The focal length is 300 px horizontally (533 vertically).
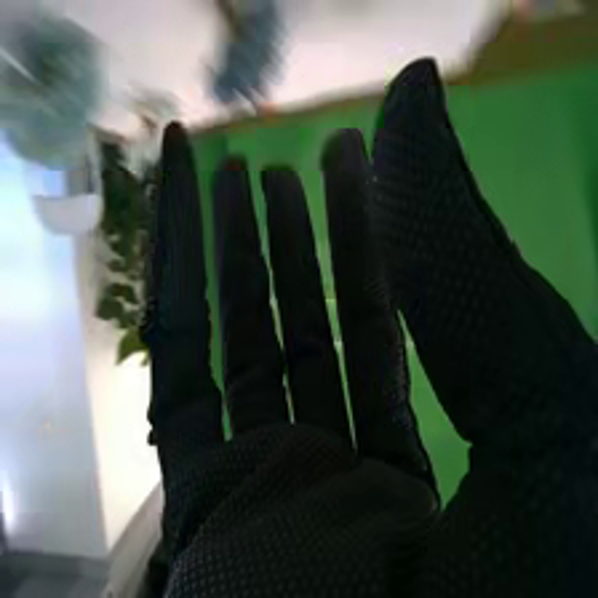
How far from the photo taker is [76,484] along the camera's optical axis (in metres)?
2.609

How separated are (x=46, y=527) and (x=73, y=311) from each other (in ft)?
3.907

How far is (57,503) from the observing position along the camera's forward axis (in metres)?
2.643

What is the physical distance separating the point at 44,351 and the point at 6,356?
34.4 cm

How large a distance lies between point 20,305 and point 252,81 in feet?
10.866

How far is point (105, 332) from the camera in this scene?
2.658 metres

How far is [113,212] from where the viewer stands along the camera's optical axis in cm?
263.3

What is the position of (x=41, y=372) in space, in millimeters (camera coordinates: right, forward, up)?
(-2202, 2525, -360)

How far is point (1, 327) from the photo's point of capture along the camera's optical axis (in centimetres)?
251.2

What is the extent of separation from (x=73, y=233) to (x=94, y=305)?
418 mm

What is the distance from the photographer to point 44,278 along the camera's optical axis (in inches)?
96.15

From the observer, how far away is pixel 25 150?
0.134 m

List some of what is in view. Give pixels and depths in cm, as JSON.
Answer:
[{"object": "potted plant", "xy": [124, 254], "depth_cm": 267.0}]

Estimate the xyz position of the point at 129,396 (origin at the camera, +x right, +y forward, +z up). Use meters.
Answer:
(-1.659, 2.885, -0.540)

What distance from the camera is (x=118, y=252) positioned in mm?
2668
